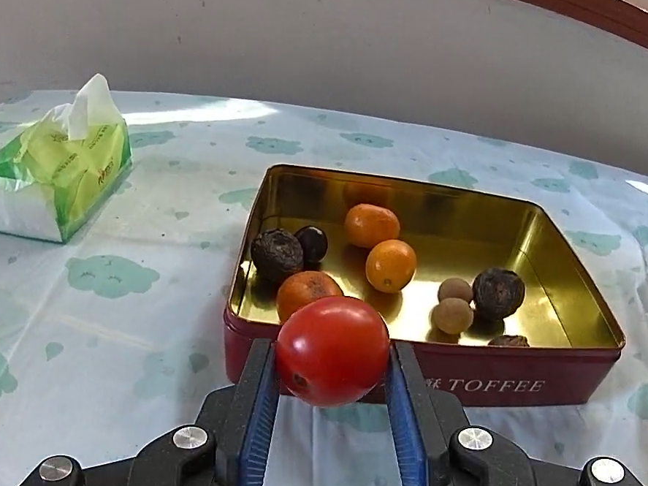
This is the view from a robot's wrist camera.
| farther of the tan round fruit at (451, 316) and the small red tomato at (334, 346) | the tan round fruit |
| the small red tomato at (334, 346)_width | 0.029 m |
